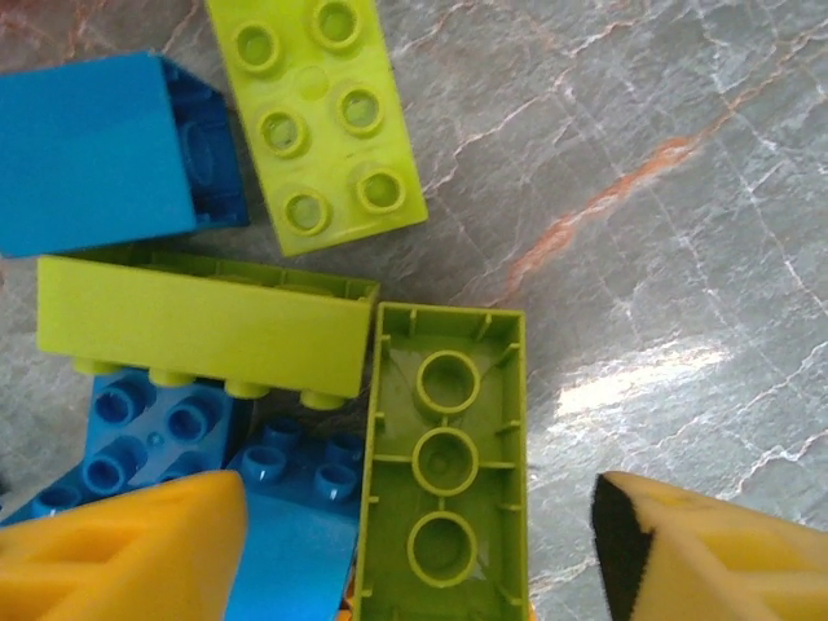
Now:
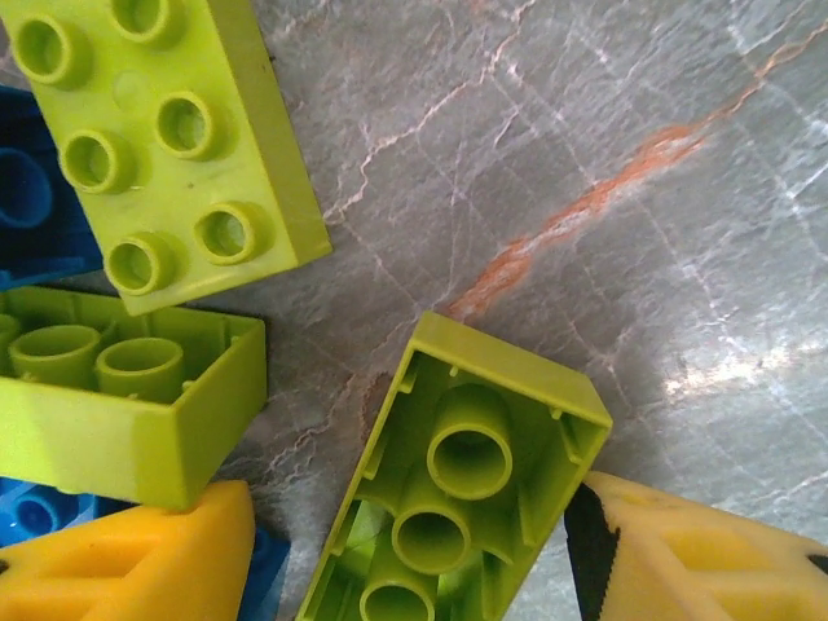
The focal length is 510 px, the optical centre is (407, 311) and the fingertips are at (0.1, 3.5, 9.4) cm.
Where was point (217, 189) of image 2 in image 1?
[371, 159]
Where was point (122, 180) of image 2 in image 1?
[302, 147]
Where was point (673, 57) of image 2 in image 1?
[677, 91]
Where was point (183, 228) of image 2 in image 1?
[340, 186]
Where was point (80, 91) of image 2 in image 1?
[272, 80]
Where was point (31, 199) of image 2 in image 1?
[204, 165]
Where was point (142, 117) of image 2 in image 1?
[321, 102]
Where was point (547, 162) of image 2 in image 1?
[590, 158]
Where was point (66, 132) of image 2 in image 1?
[263, 109]
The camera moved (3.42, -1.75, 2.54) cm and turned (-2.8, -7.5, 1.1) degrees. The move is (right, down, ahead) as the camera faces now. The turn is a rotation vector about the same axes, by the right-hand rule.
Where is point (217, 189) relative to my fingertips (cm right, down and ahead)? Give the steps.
Same point in image 1: (371, 159)
Lens distortion: small
With the camera's turn undone = (371, 159) rotated by (2.8, 7.5, -1.1) degrees = (435, 132)
Disparity in x = 435 − 217 = 218 px
Pixels from centre = 435 − 407 = 28 px
Depth = (focal length × move right − pixels from centre × move ahead) ÷ disparity = (510 × 3.42 − 28 × 2.54) ÷ 218 = (1744.2 − 71.12) ÷ 218 = 1673.08 ÷ 218 = 7.7 cm
Right of the camera = (x − centre x) × depth ÷ focal length = (217 − 407) × 7.7 ÷ 510 = -2.9 cm
Down from the camera = (y − centre y) × depth ÷ focal length = (189 − 311) × 7.7 ÷ 510 = -1.8 cm
From the fingertips = (right, down, depth) − fingertips = (-2.9, -1.8, 7.7) − (0.1, 3.5, 9.4) = (-3.0, -5.3, -1.7) cm
Would the fingertips close on that exact spot? no
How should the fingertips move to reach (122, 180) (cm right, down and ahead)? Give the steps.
Same point in image 1: (302, 147)
Lens distortion: small
With the camera's turn undone = (302, 147) rotated by (2.8, 7.5, -1.1) degrees = (366, 124)
Disparity in x = 366 − 122 = 244 px
Pixels from centre = 366 − 407 = -41 px
Depth = (focal length × move right − pixels from centre × move ahead) ÷ disparity = (510 × 3.42 − (-41) × 2.54) ÷ 244 = (1744.2 − (-104.14)) ÷ 244 = 1848.34 ÷ 244 = 7.6 cm
Right of the camera = (x − centre x) × depth ÷ focal length = (122 − 407) × 7.6 ÷ 510 = -4.2 cm
Down from the camera = (y − centre y) × depth ÷ focal length = (180 − 311) × 7.6 ÷ 510 = -2.0 cm
From the fingertips = (right, down, depth) − fingertips = (-4.2, -2.0, 7.6) − (0.1, 3.5, 9.4) = (-4.3, -5.5, -1.8) cm
Would the fingertips close on that exact spot? no
